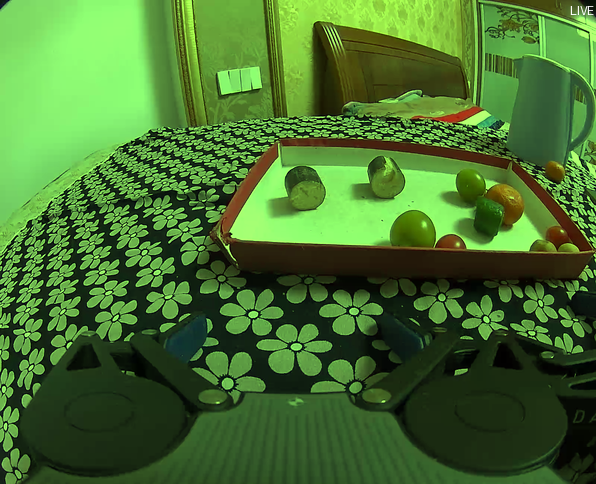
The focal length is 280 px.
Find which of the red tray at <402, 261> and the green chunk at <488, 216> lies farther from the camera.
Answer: Looks like the green chunk.
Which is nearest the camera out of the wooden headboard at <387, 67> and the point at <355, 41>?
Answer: Should be the point at <355, 41>.
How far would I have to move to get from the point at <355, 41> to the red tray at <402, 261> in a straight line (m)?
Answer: 1.379m or so.
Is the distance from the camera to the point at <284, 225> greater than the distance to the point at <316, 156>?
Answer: no
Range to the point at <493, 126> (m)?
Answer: The camera is 1.391m from the point at <493, 126>.
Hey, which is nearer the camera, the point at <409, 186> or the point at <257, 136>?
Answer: The point at <409, 186>.
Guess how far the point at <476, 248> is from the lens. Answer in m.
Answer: Roughly 0.200m from the viewpoint.
